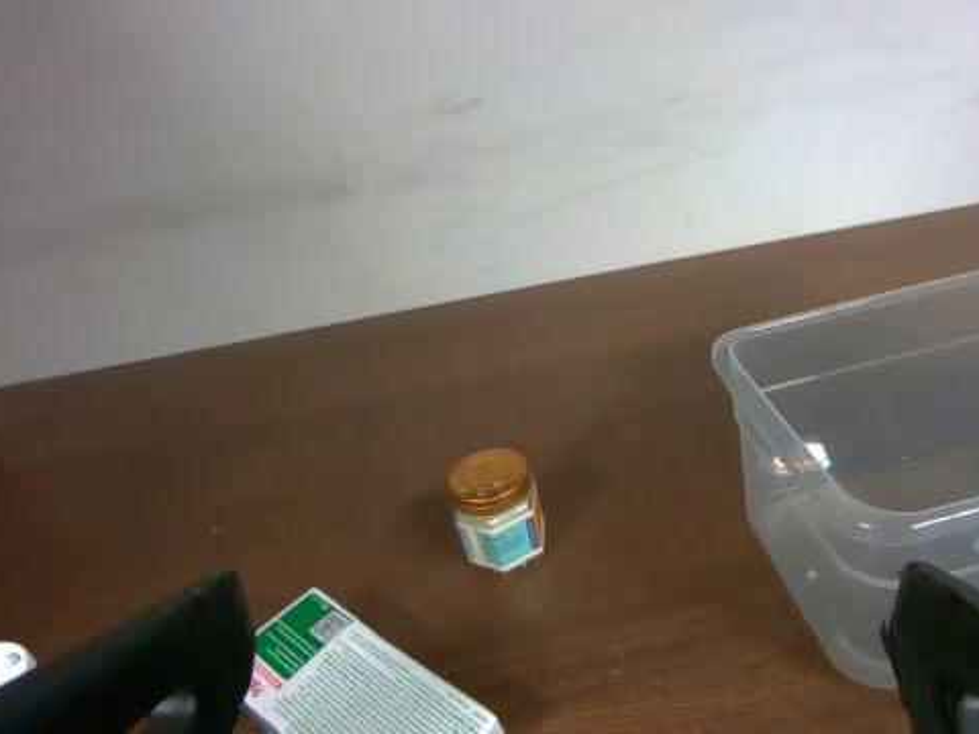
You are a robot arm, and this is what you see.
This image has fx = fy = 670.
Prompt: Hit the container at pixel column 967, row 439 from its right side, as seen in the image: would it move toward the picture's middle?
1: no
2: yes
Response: 2

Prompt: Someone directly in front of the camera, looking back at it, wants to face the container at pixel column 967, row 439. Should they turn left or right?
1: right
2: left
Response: 2

